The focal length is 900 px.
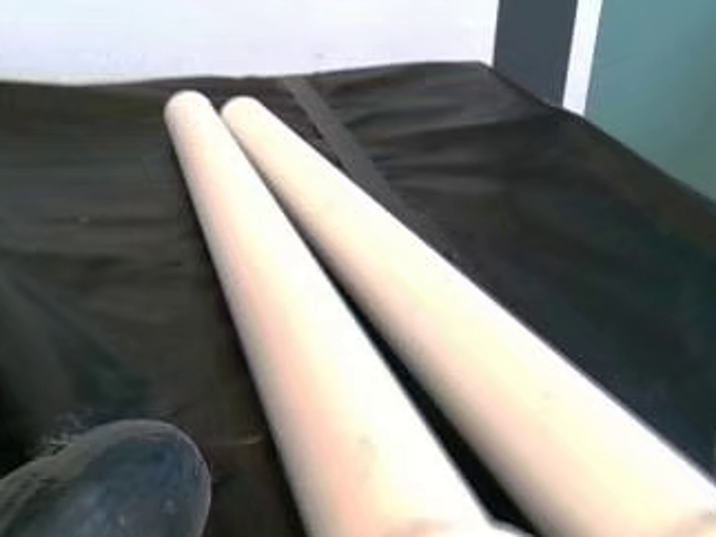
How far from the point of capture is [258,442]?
0.234m

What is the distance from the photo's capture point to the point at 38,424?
235mm

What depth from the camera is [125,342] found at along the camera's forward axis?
282mm

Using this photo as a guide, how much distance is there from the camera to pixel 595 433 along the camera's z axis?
6.91 inches

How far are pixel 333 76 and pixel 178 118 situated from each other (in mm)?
146

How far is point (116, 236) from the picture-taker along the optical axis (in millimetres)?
361

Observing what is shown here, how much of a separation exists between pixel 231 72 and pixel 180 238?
0.651ft

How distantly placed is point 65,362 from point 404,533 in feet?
0.489

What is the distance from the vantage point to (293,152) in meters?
0.375

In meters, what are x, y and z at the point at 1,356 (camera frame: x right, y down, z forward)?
(-0.104, 0.026, 0.264)

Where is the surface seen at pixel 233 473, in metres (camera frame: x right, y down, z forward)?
(-0.031, 0.051, 0.222)

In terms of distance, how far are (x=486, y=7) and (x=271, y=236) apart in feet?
1.182

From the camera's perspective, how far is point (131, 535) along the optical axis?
77 millimetres

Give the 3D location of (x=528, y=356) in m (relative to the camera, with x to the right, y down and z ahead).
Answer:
(0.040, 0.021, 0.208)

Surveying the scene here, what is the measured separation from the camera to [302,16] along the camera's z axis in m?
0.538

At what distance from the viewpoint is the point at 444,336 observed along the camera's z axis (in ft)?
0.737

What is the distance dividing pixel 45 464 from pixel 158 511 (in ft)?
0.037
